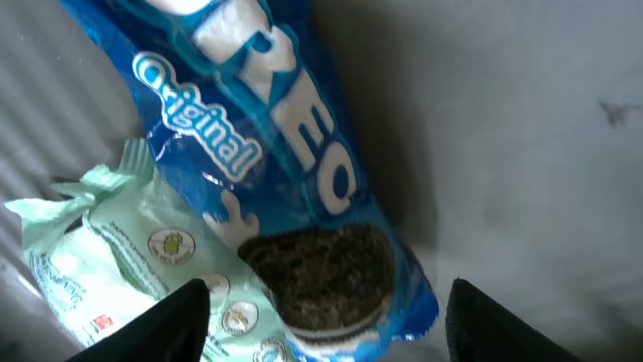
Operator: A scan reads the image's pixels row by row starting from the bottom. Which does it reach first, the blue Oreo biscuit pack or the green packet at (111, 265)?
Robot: The green packet.
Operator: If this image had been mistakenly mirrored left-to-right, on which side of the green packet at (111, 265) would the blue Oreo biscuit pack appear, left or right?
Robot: Left.
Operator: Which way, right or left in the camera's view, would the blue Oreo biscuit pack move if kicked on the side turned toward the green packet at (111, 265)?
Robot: Right.
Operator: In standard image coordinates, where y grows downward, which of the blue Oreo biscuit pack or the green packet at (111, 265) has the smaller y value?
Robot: The blue Oreo biscuit pack.
